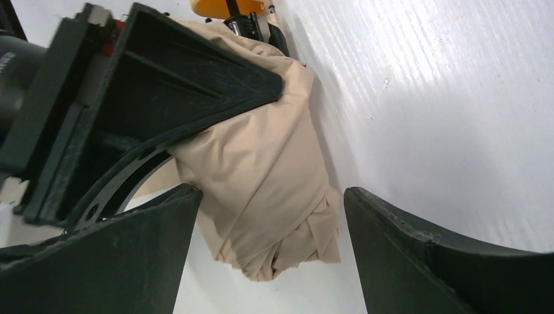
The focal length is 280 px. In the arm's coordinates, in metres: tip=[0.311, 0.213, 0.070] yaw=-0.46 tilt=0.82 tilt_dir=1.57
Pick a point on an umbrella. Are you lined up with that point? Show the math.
Umbrella: at (261, 176)
Spot straight below the gripper: (270, 190)
Gap right in the image ≈ -0.001 m
Gap up in the image ≈ 0.009 m
Image right, in the arm's axes = (cos(yaw), sin(yaw)) = (cos(-0.46), sin(-0.46)) = (0.896, -0.444)
Image up, in the arm's axes = (-sin(yaw), cos(yaw)) = (0.444, 0.896)
Move = gap right * image right + gap up * image up = -0.001 * (0.896, -0.444) + 0.009 * (0.444, 0.896) = (0.003, 0.009) m
New position = tip + move = (0.311, 0.213) + (0.003, 0.009) = (0.314, 0.222) m
Length of the move = sqrt(0.003^2 + 0.009^2) = 0.009 m
Lined up (within 0.02 m)? 0.009 < 0.02, so yes
